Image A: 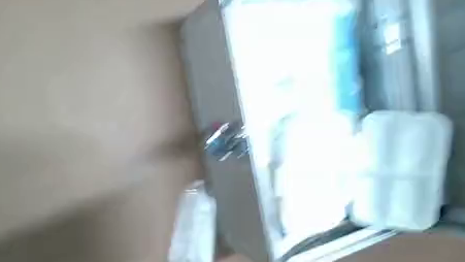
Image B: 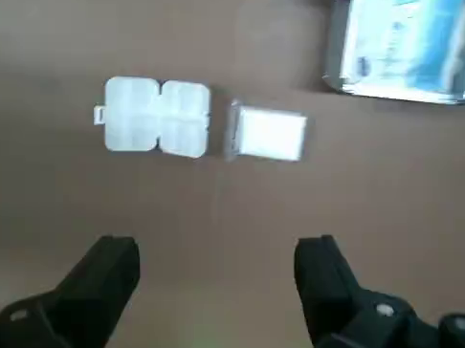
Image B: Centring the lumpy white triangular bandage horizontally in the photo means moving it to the right.
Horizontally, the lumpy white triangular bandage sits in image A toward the right.
